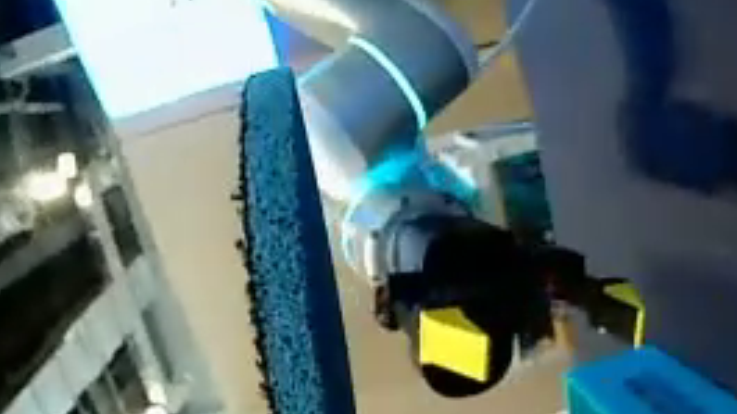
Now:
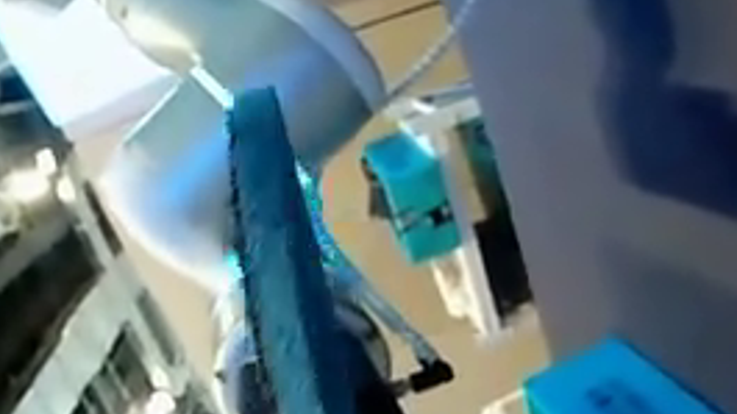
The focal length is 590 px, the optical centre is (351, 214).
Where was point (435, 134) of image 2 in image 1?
[477, 167]
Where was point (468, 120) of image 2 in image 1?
[509, 157]
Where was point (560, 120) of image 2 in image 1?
[614, 146]
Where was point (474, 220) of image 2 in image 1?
hidden
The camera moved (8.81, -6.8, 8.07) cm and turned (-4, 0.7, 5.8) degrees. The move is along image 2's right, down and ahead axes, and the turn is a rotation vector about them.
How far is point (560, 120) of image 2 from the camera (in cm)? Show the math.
Match in image 1: (614, 146)
Lens distortion: too large to triangulate
Depth by eye ≈ 63.7 cm
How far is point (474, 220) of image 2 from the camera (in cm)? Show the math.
Match in image 1: hidden, so can't triangulate
Depth by eye ≈ 177.0 cm
